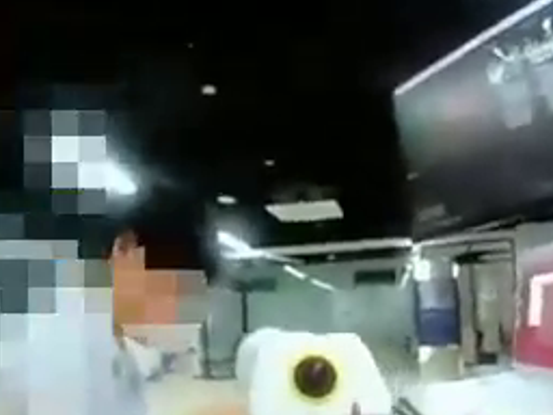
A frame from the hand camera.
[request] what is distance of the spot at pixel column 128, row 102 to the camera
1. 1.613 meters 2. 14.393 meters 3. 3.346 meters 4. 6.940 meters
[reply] 3
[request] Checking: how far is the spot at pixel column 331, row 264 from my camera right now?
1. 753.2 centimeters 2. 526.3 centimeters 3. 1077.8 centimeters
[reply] 2
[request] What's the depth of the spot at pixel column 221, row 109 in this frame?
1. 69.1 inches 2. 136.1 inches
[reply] 2
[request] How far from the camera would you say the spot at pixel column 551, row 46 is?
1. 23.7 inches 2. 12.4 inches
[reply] 1
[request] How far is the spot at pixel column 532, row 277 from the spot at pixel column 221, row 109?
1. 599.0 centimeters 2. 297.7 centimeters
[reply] 2
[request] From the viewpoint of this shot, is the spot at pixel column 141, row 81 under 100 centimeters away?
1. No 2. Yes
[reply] 1
